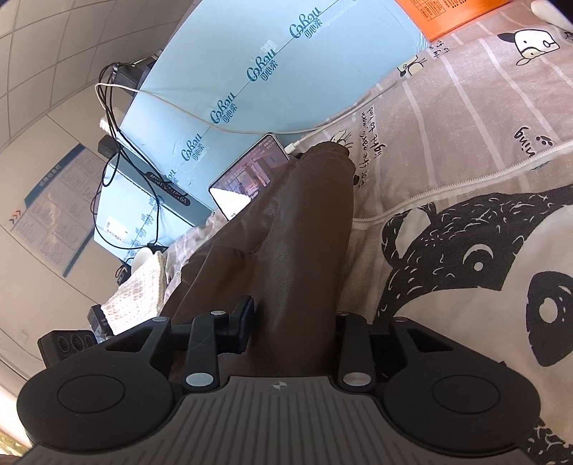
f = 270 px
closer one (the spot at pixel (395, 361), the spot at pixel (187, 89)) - the spot at pixel (395, 361)
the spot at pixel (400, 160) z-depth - 18.8 cm
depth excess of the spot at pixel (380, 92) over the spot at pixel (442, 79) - 13.0 cm
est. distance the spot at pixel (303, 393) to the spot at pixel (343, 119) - 34.6 cm
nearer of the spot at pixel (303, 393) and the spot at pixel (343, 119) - the spot at pixel (303, 393)
